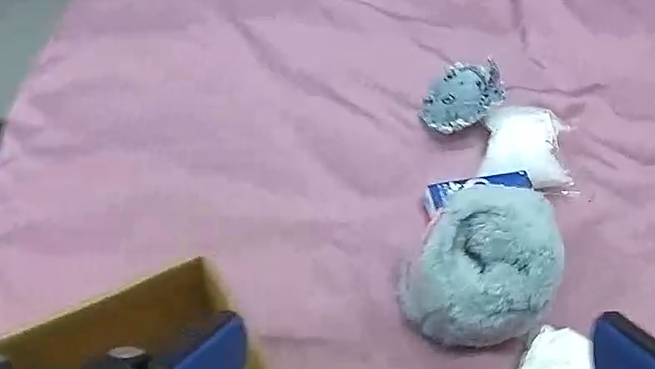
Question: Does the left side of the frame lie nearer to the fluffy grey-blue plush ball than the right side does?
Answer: no

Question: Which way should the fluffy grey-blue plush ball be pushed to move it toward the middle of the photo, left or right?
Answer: left

